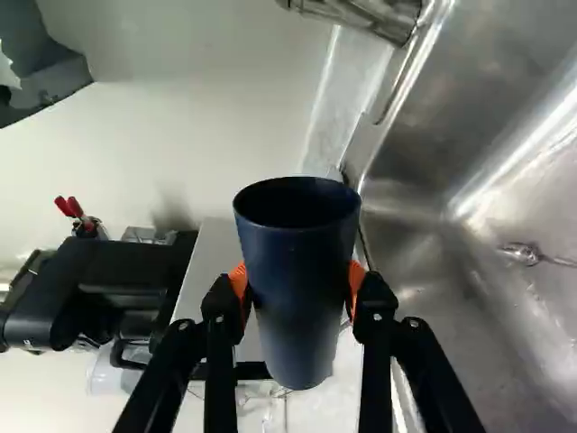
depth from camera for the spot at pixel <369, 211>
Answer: 406 millimeters.
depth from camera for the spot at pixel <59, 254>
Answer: 473 millimeters.
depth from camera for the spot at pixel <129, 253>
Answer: 515 millimeters.
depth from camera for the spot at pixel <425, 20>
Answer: 256 millimeters.
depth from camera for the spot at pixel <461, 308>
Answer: 305 millimeters.
